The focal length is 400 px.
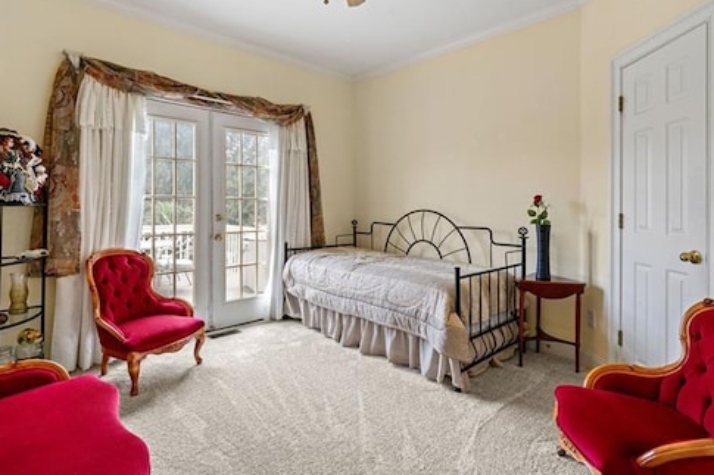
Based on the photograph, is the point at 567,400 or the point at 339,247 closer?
the point at 567,400

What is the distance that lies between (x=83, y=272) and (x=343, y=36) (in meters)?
2.96

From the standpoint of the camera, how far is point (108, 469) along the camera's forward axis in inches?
49.3

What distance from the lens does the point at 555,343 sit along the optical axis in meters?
3.27

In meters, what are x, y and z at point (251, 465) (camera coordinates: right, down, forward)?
(-0.50, 1.06, 1.94)

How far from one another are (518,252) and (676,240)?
1348 millimetres

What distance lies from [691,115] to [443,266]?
1.94 m

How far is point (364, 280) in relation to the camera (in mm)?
3276

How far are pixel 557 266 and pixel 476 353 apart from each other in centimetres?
108

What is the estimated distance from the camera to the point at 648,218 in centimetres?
242

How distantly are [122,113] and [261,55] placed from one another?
158cm

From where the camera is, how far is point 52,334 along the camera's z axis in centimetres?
285

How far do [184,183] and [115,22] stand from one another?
1384mm

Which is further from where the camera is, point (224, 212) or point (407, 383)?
point (224, 212)

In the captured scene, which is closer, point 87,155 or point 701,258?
point 701,258

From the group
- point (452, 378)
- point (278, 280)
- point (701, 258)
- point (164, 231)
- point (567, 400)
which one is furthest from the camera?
point (278, 280)

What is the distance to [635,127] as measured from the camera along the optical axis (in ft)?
8.20

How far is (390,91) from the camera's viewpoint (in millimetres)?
4498

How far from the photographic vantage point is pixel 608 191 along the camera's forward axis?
2778 mm

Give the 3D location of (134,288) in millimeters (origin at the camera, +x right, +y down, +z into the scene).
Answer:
(-1672, 378, 2989)

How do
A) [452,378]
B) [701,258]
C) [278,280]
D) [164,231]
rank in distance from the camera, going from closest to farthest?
[701,258]
[452,378]
[164,231]
[278,280]

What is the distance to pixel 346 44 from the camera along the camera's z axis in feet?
12.6

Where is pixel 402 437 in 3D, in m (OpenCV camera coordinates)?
(0.24, 1.04, 2.17)
